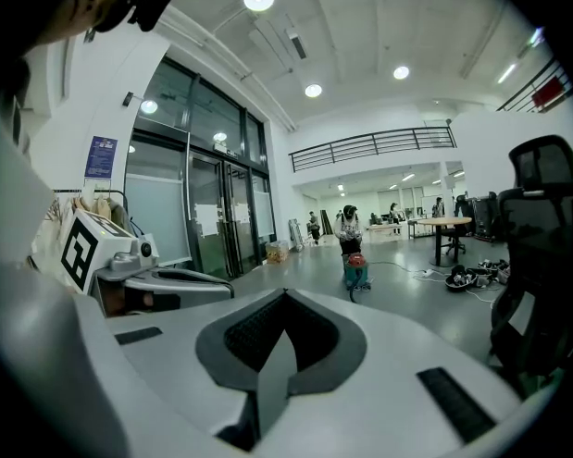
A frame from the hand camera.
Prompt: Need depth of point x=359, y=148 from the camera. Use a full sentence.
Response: From the viewpoint of this photo, point x=359, y=148 is 13.4 feet away.

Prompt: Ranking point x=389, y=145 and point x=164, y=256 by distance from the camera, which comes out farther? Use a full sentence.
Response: In terms of distance to the camera, between point x=389, y=145 and point x=164, y=256 the larger belongs to point x=389, y=145.

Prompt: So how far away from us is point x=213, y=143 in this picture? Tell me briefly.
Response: The z-distance from the camera to point x=213, y=143 is 7.4 feet.

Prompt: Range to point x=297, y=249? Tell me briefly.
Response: Point x=297, y=249 is at a depth of 15.0 feet.

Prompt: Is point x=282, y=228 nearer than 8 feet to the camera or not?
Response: no

